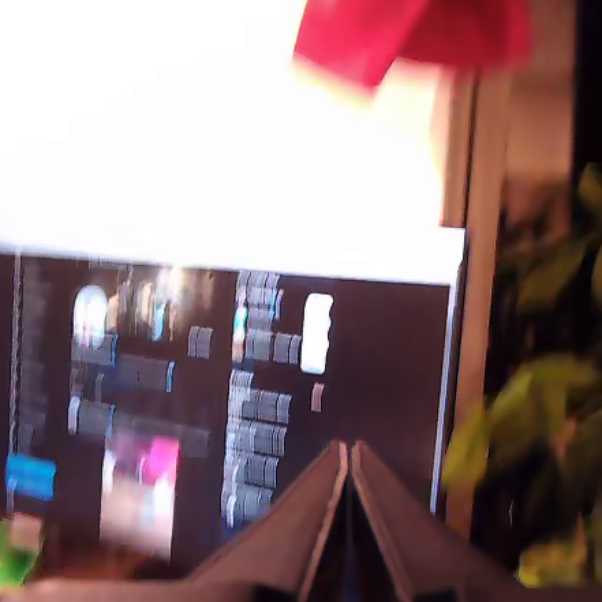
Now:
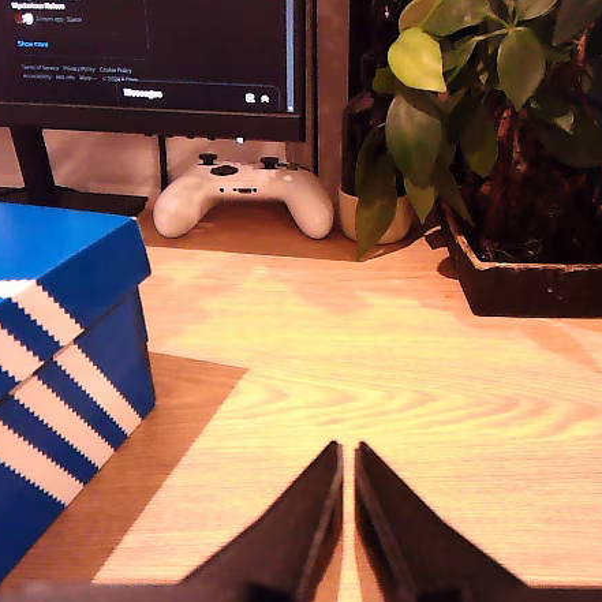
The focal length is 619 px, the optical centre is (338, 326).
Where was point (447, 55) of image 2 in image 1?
out of view
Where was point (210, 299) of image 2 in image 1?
out of view
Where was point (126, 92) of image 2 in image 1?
hidden
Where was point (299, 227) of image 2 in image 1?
out of view
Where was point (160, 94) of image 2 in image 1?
hidden
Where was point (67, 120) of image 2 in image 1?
hidden
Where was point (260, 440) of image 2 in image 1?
out of view
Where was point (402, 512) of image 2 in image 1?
on the gripper
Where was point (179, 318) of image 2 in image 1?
out of view
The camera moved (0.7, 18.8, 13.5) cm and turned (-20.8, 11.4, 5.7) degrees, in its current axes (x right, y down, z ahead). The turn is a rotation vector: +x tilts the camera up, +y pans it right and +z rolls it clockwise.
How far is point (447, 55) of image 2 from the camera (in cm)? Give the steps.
Match in image 1: out of view, so can't triangulate
Depth ≈ 38.2 cm
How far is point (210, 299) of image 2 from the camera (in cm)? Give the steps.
Match in image 1: out of view, so can't triangulate
Depth ≈ 46.2 cm
